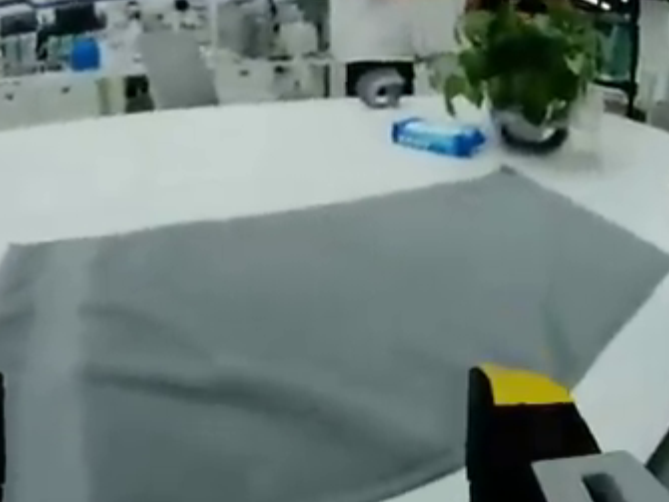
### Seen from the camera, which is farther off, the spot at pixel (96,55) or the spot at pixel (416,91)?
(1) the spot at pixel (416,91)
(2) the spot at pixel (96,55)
(2)

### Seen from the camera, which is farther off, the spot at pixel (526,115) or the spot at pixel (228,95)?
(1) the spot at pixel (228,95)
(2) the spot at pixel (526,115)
(1)

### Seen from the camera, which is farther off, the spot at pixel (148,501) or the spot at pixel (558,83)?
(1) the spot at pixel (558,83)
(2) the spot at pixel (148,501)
(1)

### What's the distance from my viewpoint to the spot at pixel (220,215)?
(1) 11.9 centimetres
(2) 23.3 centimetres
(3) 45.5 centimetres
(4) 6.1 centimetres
(3)

